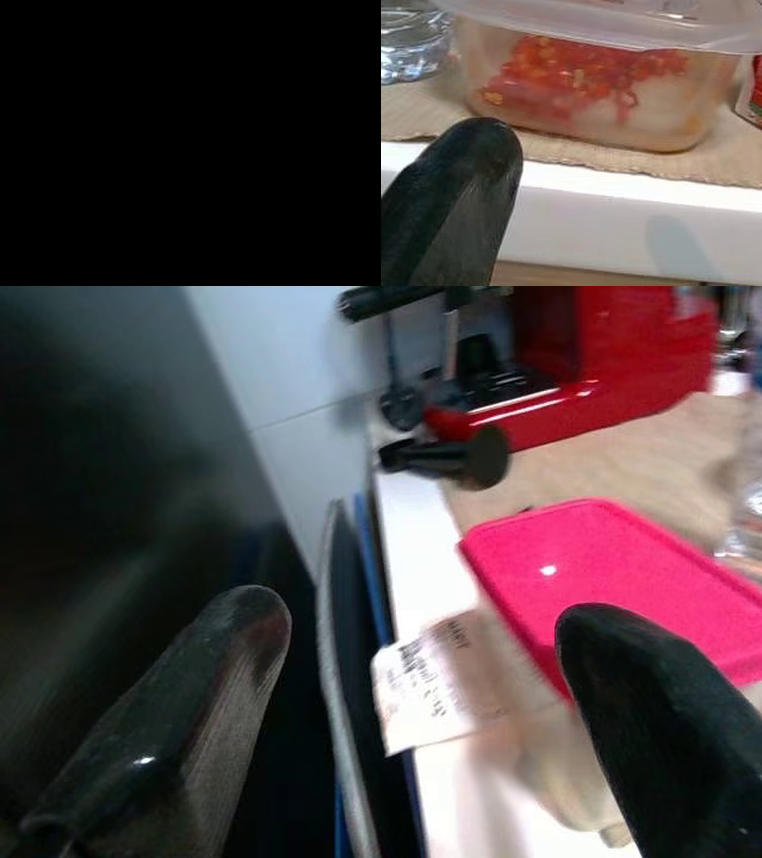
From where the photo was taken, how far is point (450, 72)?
0.247 meters

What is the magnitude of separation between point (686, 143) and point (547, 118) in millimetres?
56

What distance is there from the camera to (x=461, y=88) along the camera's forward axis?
9.35 inches

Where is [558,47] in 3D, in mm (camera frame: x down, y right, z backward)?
(-36, -4, -190)

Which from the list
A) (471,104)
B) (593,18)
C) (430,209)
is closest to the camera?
(430,209)

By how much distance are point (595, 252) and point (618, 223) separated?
1.6 centimetres

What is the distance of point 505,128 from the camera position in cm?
10.1

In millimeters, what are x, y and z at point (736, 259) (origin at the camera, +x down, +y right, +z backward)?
(42, 60, -182)

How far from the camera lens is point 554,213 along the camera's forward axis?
182mm

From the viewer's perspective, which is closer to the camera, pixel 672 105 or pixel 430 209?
pixel 430 209

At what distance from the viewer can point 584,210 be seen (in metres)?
0.180

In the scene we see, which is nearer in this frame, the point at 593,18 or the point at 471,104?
the point at 593,18

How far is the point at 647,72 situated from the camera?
0.607 feet

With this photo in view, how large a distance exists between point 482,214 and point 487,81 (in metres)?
0.129

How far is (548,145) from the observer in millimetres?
199

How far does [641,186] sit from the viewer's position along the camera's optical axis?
18.2 cm

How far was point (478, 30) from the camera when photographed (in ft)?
0.632

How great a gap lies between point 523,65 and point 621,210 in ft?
0.218

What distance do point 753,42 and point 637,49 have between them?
41 mm

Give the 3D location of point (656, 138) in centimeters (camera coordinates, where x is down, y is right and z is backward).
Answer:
(-0.2, 3.3, -19.5)

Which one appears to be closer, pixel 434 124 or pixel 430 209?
pixel 430 209

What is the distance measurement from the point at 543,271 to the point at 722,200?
7.4cm

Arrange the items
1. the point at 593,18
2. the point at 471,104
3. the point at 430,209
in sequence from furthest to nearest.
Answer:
the point at 471,104 > the point at 593,18 > the point at 430,209
